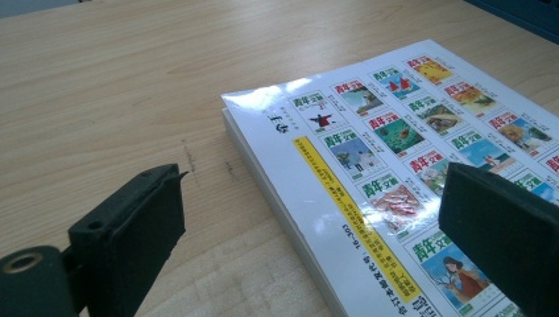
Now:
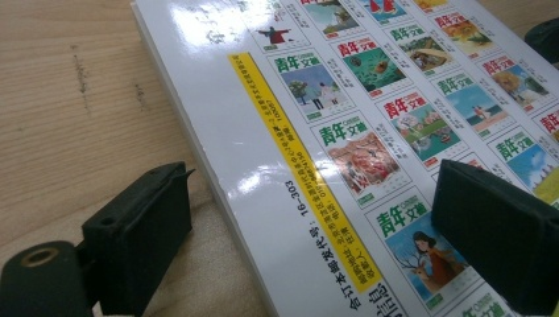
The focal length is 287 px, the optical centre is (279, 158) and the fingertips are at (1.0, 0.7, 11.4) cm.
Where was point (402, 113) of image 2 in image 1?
[424, 167]
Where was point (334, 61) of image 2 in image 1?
[367, 133]
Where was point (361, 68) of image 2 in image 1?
[389, 136]
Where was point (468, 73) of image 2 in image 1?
[477, 129]
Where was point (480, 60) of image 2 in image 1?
[487, 117]
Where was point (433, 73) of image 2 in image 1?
[447, 133]
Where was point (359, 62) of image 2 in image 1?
[386, 132]
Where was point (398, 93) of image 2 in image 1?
[419, 152]
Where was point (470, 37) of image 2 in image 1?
[475, 100]
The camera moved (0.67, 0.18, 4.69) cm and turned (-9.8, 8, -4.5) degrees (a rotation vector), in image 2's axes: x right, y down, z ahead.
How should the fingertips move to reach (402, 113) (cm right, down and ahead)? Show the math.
Same point in image 1: (424, 167)
Lens distortion: small
With the camera's turn undone = (424, 167) rotated by (9.8, -8, 4.5) degrees = (378, 128)
Shift in x = 378 - 402 = -24 px
Pixels from centre = 378 - 279 = 99 px
Depth = (focal length * move right - pixels from centre * move ahead) / shift = (287 * 0.67 - 99 * 4.69) / (-24) = (192.29 - 464.31) / (-24) = -272.02 / (-24) = 11.3 cm
Right of the camera = (x - centre x) * depth / focal length = (402 - 279) * 11.3 / 287 = 4.8 cm
Down from the camera = (y - centre y) * depth / focal length = (113 - 158) * 11.3 / 287 = -1.8 cm
Offset = (right, down, depth) - fingertips = (4.8, -1.8, 11.3) - (1.0, 0.7, 11.4) = (3.8, -2.5, -0.1) cm
Between the fingers? no
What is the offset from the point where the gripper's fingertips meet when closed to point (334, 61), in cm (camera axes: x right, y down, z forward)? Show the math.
Same point in image 1: (367, 133)
Lens distortion: small
With the camera's turn undone = (367, 133) rotated by (9.8, -8, 4.5) degrees = (330, 89)
Shift in y = 89 - 61 = 28 px
Pixels from centre = 89 - 158 = -69 px
Depth = (focal length * move down - pixels from centre * move ahead) / shift = (287 * 0.18 - (-69) * 4.69) / 28 = (51.66 - (-323.61)) / 28 = 375.27 / 28 = 13.4 cm
Right of the camera = (x - centre x) * depth / focal length = (334 - 279) * 13.4 / 287 = 2.6 cm
Down from the camera = (y - centre y) * depth / focal length = (61 - 158) * 13.4 / 287 = -4.5 cm
Offset = (right, down, depth) - fingertips = (2.6, -4.5, 13.4) - (1.0, 0.7, 11.4) = (1.6, -5.2, 2.0) cm
Between the fingers? no
